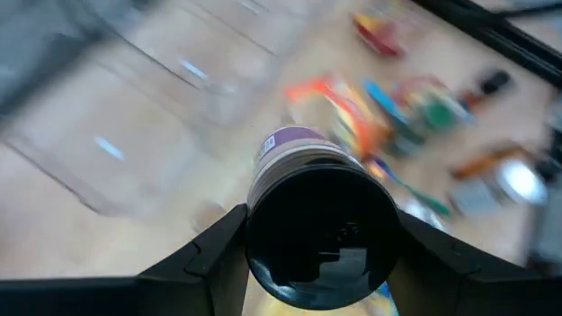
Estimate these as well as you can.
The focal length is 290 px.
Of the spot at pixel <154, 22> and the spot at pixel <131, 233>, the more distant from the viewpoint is the spot at pixel <154, 22>.
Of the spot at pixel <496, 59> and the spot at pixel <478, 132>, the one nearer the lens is the spot at pixel <478, 132>.
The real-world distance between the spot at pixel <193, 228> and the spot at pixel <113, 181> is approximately 12.4 centimeters.
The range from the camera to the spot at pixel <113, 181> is 38.8 centimeters.
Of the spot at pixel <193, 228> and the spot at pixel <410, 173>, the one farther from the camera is the spot at pixel <410, 173>.
